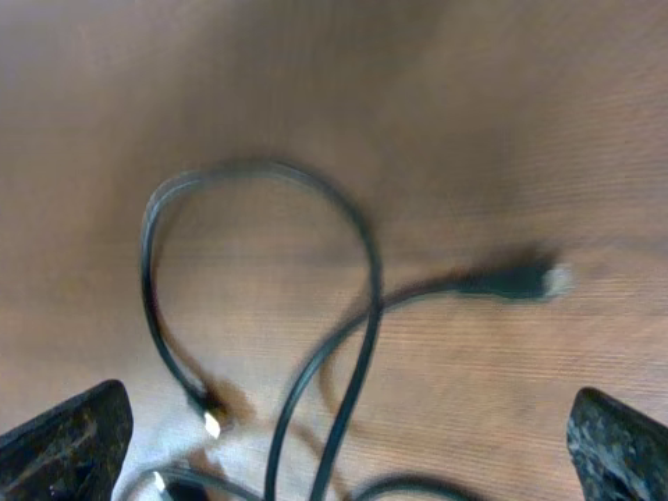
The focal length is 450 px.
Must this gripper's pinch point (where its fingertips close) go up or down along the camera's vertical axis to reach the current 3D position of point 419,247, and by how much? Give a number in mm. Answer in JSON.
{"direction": "up", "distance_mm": 36}

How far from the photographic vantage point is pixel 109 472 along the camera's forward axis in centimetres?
8.8

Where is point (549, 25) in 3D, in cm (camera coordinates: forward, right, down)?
(18.1, 8.9, -9.3)

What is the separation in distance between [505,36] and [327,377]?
183mm

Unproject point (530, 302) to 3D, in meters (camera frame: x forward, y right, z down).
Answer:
(0.184, 0.082, 0.022)

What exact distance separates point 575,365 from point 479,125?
10.8 centimetres

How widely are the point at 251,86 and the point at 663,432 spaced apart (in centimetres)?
25.9

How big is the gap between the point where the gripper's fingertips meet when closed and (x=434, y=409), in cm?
12.5

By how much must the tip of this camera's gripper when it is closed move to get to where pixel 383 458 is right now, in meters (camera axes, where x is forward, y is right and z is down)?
(0.125, 0.020, 0.067)

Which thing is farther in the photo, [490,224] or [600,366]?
[490,224]

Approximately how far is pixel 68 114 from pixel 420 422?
0.368m

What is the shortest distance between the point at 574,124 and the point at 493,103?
35 millimetres

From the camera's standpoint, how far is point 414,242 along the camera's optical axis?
8.37 inches

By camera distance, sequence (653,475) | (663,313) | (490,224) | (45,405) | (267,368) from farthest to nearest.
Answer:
1. (45,405)
2. (267,368)
3. (490,224)
4. (663,313)
5. (653,475)

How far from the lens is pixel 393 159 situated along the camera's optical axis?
21.9 cm

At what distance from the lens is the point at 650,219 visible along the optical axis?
6.35 inches

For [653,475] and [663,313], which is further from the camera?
[663,313]

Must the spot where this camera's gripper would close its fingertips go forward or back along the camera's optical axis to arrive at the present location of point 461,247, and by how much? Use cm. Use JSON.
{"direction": "forward", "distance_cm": 10.5}

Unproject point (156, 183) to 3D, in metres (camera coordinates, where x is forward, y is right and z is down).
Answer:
(0.318, -0.122, -0.047)

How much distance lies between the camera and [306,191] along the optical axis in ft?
0.812

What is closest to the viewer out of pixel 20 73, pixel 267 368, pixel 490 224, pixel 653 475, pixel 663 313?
pixel 653 475

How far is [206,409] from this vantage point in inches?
11.29

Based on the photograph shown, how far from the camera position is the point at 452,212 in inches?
7.96

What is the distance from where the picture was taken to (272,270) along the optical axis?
26.0 cm

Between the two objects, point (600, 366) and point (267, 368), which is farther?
point (267, 368)

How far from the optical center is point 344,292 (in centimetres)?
23.3

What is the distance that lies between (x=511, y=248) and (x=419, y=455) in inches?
4.14
